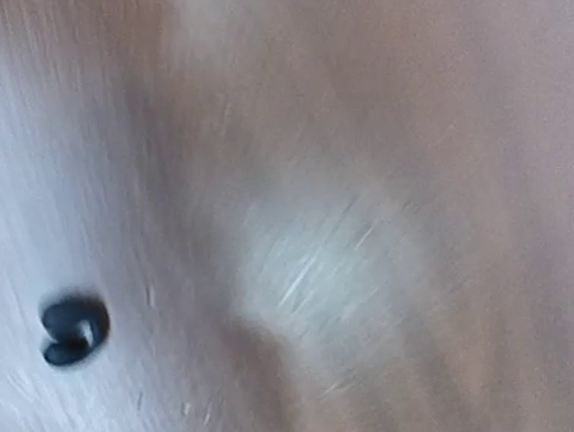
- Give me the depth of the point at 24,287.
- It's roughly 17.7 centimetres from the lens.
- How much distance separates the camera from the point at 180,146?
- Looks like 18.7 centimetres.
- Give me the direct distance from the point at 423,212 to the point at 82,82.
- Estimated: 14.2 centimetres.
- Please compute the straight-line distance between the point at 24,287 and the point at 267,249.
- Straight line: 9.4 centimetres.
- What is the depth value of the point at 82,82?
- That's 18.3 centimetres.
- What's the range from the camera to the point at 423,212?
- It's about 19.8 centimetres away.
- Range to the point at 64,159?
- I'd estimate 18.1 centimetres.
